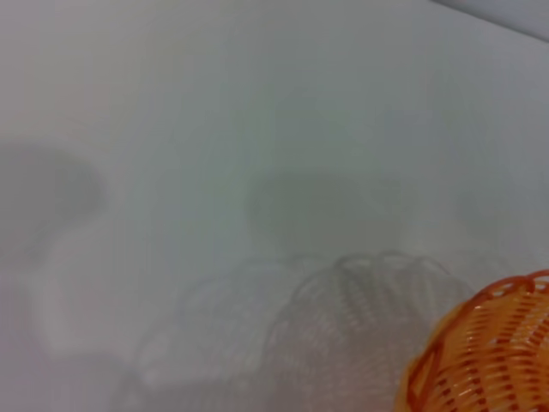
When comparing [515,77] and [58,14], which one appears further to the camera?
[515,77]

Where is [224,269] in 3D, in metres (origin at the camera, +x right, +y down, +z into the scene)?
(-0.021, 0.029, 0.247)

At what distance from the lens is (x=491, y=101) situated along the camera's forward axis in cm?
40.1

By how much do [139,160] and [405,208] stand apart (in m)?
0.165

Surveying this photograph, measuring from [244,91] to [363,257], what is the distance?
4.43 inches

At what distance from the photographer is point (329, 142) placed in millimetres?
304

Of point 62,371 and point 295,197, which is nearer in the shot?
point 62,371

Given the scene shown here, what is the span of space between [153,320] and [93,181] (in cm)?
6.5

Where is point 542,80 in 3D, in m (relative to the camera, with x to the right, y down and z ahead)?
(0.233, -0.109, 0.450)

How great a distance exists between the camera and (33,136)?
219 millimetres

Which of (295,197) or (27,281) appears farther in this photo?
(295,197)

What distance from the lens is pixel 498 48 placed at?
0.428 m

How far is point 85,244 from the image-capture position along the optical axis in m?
0.218

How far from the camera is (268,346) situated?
0.247m

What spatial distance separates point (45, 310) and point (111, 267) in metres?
0.030

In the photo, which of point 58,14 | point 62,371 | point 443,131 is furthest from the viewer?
point 443,131

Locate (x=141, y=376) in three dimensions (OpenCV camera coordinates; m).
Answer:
(-0.052, 0.068, 0.214)

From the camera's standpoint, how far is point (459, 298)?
324mm

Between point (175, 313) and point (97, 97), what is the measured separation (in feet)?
0.341

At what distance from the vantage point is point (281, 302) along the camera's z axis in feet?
0.842

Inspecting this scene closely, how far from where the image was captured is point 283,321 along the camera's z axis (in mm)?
254

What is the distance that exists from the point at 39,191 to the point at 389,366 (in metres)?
0.193

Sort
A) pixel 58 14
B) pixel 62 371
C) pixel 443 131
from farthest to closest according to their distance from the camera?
pixel 443 131 > pixel 58 14 > pixel 62 371
